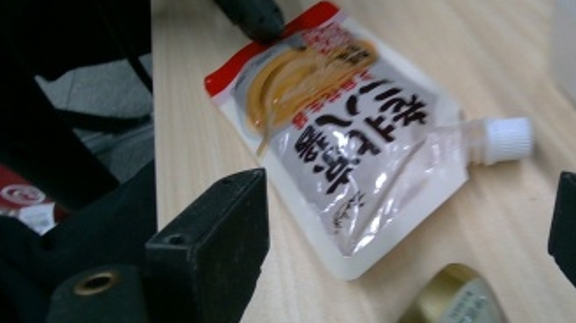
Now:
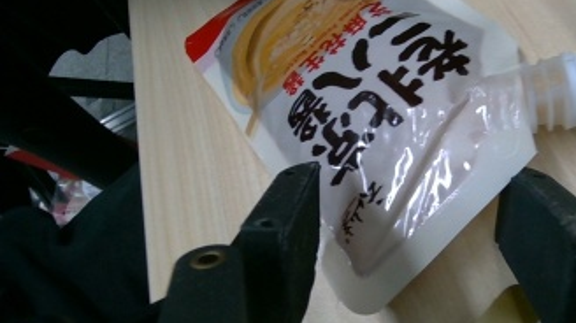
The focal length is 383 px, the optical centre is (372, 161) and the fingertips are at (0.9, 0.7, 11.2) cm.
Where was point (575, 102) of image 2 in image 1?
[491, 148]
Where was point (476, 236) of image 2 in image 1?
[424, 233]
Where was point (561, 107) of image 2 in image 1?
[483, 151]
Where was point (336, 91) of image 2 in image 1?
[333, 128]
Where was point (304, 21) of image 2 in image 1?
[310, 78]
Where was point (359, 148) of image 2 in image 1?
[349, 168]
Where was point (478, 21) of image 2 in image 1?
[434, 90]
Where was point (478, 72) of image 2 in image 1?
[433, 123]
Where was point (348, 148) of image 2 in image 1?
[341, 168]
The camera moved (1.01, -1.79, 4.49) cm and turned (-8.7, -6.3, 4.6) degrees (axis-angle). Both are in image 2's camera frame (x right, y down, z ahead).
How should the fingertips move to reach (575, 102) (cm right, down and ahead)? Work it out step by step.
In image 1: (491, 148)
Lens distortion: small
With the camera's turn undone = (491, 148) rotated by (8.7, 6.3, -4.6) degrees = (538, 75)
Shift in x = 538 − 575 = -37 px
Pixels from centre = 538 − 372 = 166 px
Depth = (focal length × move right − pixels from centre × move ahead) ÷ shift = (383 × 1.01 − 166 × 4.49) ÷ (-37) = (386.83 − 745.34) ÷ (-37) = -358.51 ÷ (-37) = 9.7 cm
Right of the camera = (x − centre x) × depth ÷ focal length = (575 − 372) × 9.7 ÷ 383 = 5.1 cm
Down from the camera = (y − centre y) × depth ÷ focal length = (102 − 161) × 9.7 ÷ 383 = -1.5 cm
From the fingertips = (right, down, depth) − fingertips = (5.1, -1.5, 9.7) − (0.9, 0.7, 11.2) = (4.2, -2.2, -1.5) cm
Between the fingers? no
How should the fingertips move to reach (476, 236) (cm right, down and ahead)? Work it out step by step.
In image 1: (424, 233)
Lens distortion: small
With the camera's turn undone = (424, 233) rotated by (8.7, 6.3, -4.6) degrees = (470, 169)
Shift in y = 169 − 236 = -67 px
Pixels from centre = 169 − 161 = 8 px
Depth = (focal length × move down − pixels from centre × move ahead) ÷ shift = (383 × (-1.79) − 8 × 4.49) ÷ (-67) = (-685.57 − 35.92) ÷ (-67) = -721.49 ÷ (-67) = 10.8 cm
Right of the camera = (x − centre x) × depth ÷ focal length = (476 − 372) × 10.8 ÷ 383 = 2.9 cm
Down from the camera = (y − centre y) × depth ÷ focal length = (236 − 161) × 10.8 ÷ 383 = 2.1 cm
From the fingertips = (right, down, depth) − fingertips = (2.9, 2.1, 10.8) − (0.9, 0.7, 11.2) = (2.0, 1.4, -0.4) cm
Between the fingers? maybe
